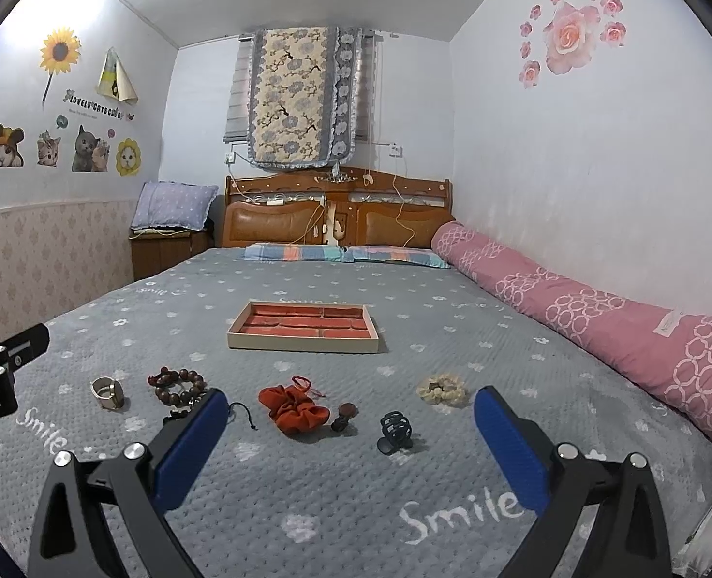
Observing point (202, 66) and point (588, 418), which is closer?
point (588, 418)

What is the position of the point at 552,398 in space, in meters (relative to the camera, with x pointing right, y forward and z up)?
(0.366, 0.437, -0.198)

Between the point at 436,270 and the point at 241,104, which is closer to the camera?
the point at 436,270

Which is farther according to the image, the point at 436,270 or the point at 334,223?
the point at 334,223

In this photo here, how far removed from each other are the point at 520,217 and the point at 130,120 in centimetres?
276.9

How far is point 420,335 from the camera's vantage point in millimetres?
742

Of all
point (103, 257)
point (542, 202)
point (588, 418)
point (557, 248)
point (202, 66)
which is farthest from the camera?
point (202, 66)

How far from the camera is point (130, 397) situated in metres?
0.37

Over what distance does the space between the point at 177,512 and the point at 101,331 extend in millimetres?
623

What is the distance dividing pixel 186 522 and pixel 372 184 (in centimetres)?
231.8

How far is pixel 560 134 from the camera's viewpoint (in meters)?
0.97

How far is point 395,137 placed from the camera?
2187mm

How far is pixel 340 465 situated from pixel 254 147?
2317mm

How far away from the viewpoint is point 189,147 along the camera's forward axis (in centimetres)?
208.9

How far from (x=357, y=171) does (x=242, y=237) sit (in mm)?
1017

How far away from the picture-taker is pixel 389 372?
557 mm

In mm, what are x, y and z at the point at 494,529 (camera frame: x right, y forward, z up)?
(147, 209, -248)

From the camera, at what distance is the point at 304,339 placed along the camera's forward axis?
0.61 m

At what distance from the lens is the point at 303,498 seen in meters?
0.26

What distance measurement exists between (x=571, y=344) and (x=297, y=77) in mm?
2509

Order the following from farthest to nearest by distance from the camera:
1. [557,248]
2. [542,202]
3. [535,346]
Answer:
[542,202], [557,248], [535,346]

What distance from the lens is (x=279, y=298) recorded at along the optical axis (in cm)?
99.6

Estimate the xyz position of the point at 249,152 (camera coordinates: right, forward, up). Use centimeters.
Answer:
(-84.5, 210.5, 109.7)
